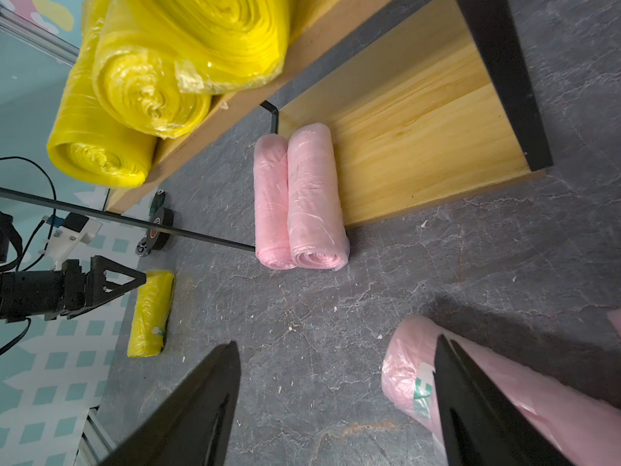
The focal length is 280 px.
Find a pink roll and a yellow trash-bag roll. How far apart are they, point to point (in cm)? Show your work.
Pink roll: at (320, 245), depth ≈ 23.8 cm
Yellow trash-bag roll: at (151, 310), depth ≈ 48.6 cm
Offset in the image plane ≈ 33.0 cm
Depth offset = 48.6 - 23.8 = 24.8 cm
Distance = √(offset in the image plane² + depth offset²) = √(33.0² + 24.8²) = 41.3 cm
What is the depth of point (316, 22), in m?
0.099
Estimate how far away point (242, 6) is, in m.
0.099
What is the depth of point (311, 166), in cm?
27.6
